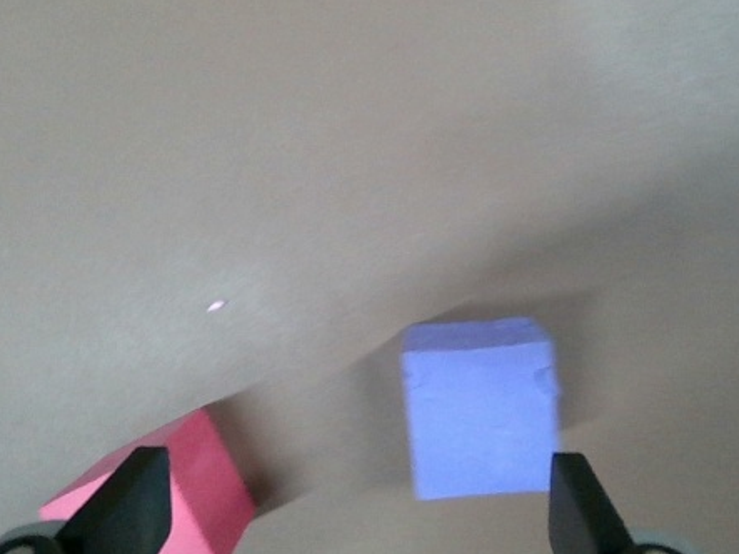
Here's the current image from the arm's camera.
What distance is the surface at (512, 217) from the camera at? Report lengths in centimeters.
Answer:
I'd say 31.4 cm.
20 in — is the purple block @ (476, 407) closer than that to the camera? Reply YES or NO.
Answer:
YES
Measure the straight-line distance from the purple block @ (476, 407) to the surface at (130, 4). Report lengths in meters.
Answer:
Somewhere around 0.256 m.
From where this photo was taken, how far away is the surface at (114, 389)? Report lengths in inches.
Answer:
The surface at (114, 389) sits about 13.4 in away.
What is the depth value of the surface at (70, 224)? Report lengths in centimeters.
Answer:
Estimated at 33.4 cm.
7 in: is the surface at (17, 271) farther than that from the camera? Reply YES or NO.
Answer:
YES
